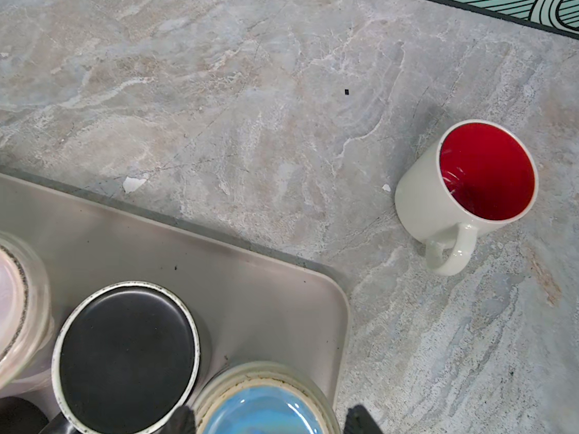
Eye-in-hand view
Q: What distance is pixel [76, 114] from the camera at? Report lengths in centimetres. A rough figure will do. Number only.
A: 33
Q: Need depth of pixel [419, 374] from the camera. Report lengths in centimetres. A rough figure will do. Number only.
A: 31
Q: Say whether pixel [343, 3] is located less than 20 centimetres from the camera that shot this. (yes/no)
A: no
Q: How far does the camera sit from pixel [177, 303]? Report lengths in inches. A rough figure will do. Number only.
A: 8
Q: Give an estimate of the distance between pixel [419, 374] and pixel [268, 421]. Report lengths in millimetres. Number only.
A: 190
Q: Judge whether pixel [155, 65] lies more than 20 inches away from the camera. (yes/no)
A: no
